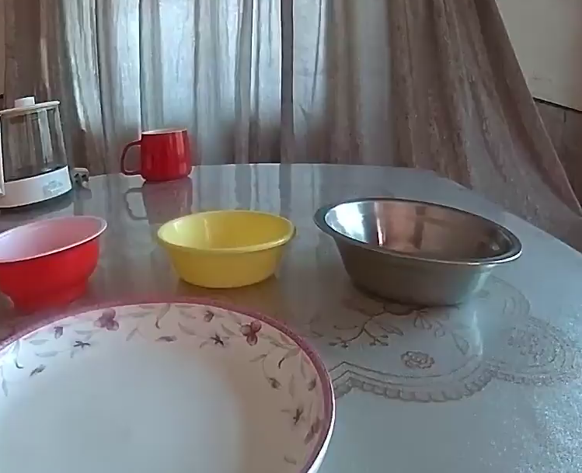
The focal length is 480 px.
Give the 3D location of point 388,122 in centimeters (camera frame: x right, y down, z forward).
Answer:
(38.6, -47.8, 188.2)

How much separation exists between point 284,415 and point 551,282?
1.159ft

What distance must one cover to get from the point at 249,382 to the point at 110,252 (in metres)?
0.284

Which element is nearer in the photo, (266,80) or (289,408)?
(289,408)

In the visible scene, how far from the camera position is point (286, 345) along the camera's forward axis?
0.257m

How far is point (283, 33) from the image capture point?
1.818 metres

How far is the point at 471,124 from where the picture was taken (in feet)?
5.903

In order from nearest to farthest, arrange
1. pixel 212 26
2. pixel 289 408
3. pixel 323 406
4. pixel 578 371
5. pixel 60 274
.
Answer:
pixel 323 406 → pixel 289 408 → pixel 578 371 → pixel 60 274 → pixel 212 26

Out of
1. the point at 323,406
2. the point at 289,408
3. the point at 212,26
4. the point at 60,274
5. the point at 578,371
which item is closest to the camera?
the point at 323,406

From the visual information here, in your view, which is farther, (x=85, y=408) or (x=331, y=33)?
(x=331, y=33)

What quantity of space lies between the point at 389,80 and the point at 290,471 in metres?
1.866

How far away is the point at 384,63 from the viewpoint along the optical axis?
182.9 cm

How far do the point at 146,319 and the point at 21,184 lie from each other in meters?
0.505

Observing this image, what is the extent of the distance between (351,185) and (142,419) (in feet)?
1.997

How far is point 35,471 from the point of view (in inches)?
7.06

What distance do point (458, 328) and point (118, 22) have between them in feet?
6.108

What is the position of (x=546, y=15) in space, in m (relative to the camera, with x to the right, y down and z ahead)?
(1.293, -1.271, 2.085)

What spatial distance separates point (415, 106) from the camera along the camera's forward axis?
1.804m

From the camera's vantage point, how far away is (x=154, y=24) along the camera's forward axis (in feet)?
5.708

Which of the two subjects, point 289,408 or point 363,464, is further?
point 289,408

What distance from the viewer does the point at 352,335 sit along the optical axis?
12.41 inches

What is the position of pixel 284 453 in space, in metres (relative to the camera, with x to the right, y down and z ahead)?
(-0.003, 0.094, 0.194)

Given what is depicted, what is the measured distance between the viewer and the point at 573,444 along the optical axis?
212mm
